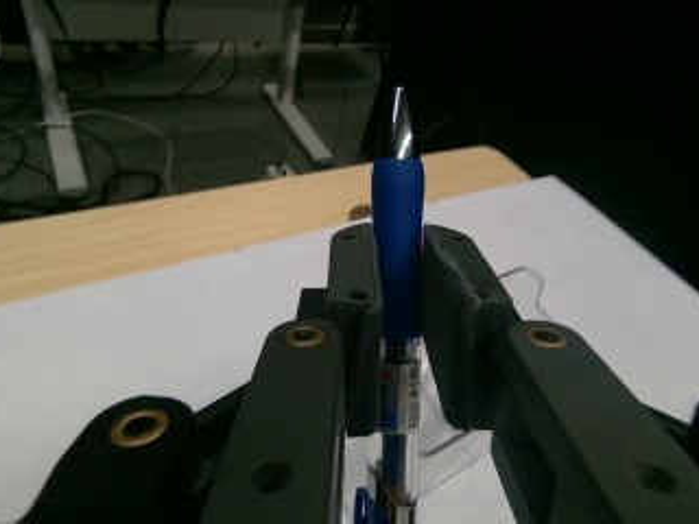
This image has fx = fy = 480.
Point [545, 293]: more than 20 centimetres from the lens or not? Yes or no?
yes

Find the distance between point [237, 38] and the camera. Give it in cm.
roughly 155.1 centimetres

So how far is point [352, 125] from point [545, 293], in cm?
roughly 156.7 centimetres

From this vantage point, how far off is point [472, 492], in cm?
roughly 27.3 centimetres

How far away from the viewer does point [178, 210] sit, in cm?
roughly 41.4 centimetres

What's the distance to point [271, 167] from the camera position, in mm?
roughly 1570 millimetres

